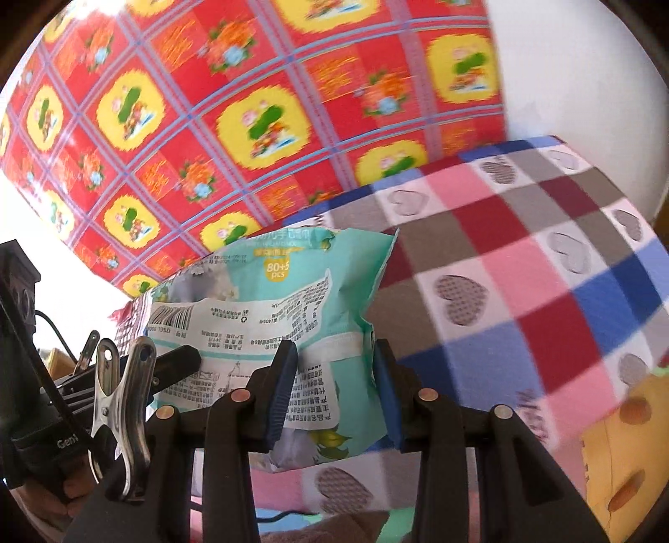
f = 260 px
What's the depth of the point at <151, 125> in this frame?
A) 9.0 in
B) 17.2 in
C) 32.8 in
A
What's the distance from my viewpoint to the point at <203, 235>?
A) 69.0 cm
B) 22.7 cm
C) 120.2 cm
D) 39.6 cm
D
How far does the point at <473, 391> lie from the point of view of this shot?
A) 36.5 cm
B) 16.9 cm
B
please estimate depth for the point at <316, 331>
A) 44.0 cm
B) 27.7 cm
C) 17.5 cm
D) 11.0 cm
D
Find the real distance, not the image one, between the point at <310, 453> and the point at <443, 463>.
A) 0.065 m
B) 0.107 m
A
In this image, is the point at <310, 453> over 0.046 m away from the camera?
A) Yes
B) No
A
